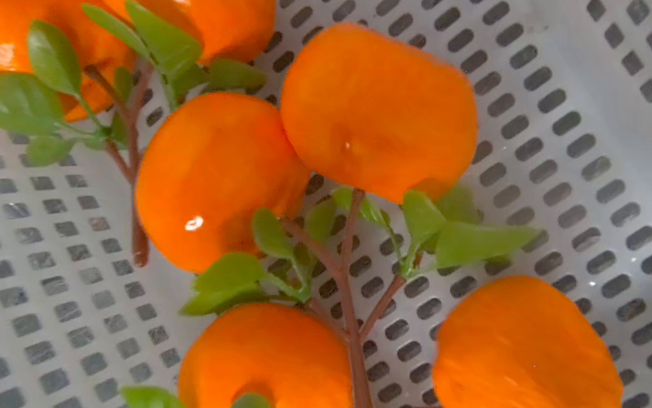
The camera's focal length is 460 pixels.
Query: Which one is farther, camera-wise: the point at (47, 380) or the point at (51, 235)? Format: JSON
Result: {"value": "point at (51, 235)"}
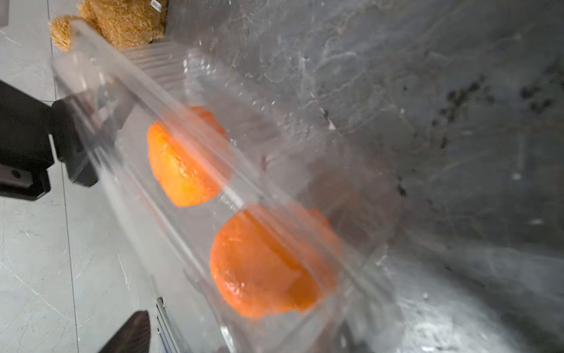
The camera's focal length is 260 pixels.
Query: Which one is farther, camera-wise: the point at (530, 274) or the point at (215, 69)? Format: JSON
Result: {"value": "point at (215, 69)"}
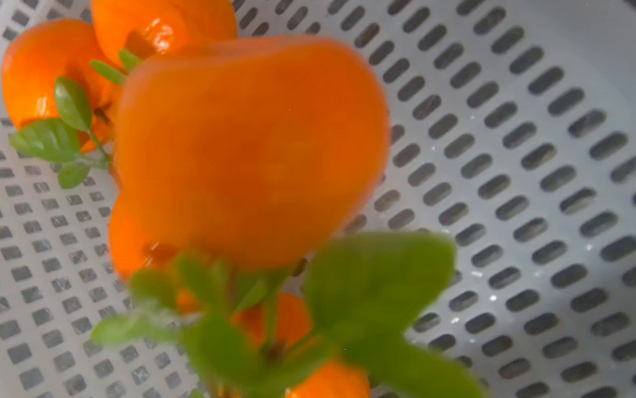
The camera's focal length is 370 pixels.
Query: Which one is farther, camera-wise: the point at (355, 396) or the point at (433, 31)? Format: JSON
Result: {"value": "point at (433, 31)"}
